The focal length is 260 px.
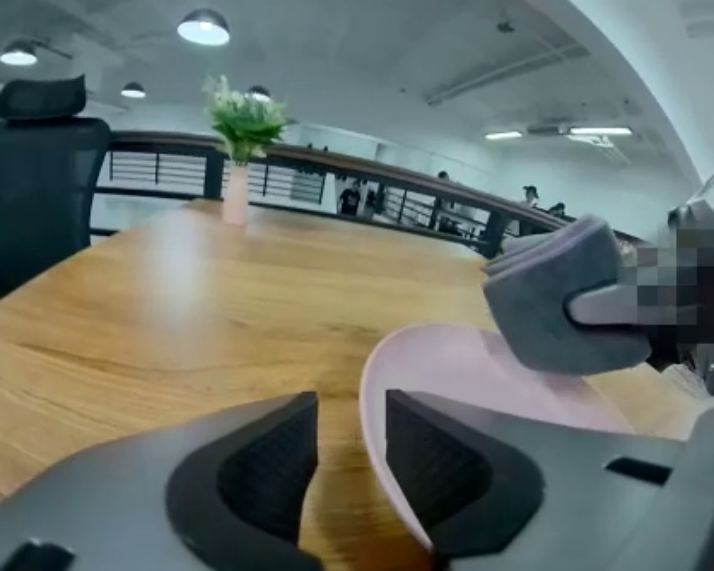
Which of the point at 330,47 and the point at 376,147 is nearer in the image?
the point at 330,47

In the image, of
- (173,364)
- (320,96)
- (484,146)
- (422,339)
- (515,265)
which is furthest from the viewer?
(484,146)

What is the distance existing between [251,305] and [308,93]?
18.424 ft

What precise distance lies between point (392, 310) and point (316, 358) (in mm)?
149

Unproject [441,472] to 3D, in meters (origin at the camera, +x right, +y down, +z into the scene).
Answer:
(0.027, 0.059, 0.071)

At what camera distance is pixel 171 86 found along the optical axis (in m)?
3.41

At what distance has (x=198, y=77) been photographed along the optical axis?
342.2 cm

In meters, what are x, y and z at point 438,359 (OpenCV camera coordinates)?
(0.080, 0.074, 0.246)

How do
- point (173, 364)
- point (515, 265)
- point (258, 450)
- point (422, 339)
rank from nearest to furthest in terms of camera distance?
point (258, 450), point (173, 364), point (515, 265), point (422, 339)

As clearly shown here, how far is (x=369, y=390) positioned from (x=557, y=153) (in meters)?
6.50

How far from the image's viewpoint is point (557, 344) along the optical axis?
0.635 ft

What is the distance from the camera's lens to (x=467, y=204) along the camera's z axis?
1.07 m

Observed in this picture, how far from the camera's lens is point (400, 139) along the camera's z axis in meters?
5.25

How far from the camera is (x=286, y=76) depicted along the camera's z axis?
3881 millimetres

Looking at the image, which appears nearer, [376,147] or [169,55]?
[169,55]

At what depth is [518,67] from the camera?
2582mm

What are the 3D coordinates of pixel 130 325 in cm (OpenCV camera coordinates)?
(-21.0, 4.2, 19.3)

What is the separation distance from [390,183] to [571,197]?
17.734 feet

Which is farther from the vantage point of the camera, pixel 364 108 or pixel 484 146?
pixel 484 146

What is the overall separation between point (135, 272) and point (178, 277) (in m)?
0.06

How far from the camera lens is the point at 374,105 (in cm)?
465.0

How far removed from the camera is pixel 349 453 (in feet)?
0.50

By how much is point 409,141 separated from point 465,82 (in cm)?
190.9
